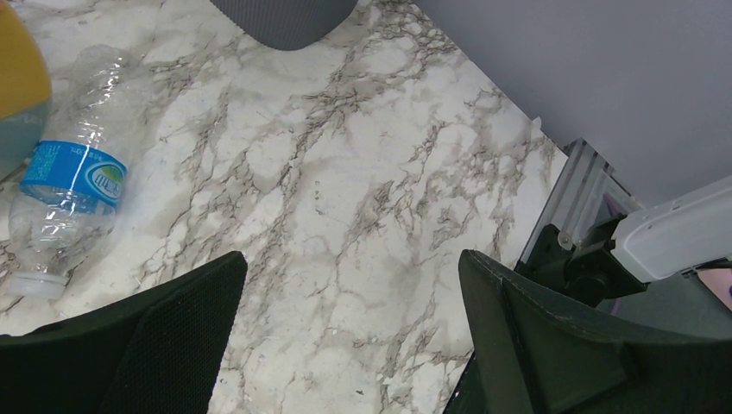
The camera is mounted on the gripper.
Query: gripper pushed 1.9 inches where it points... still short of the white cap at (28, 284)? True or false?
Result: true
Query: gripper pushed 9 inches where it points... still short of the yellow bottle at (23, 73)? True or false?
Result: false
